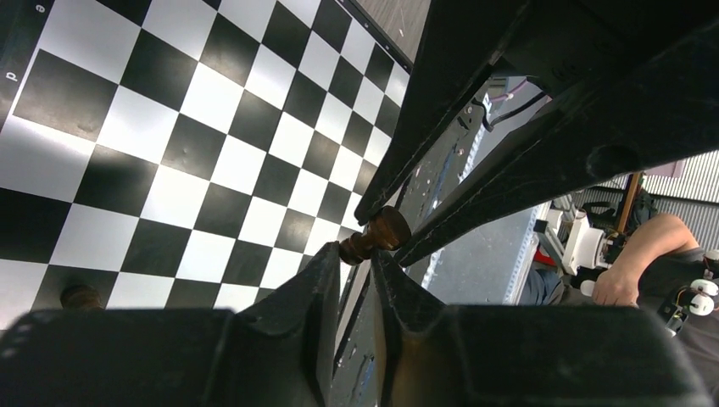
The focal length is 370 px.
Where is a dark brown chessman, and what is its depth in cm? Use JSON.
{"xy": [387, 233], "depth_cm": 12.4}
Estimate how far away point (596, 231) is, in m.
0.938
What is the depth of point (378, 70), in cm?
32.4
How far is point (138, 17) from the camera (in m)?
0.185
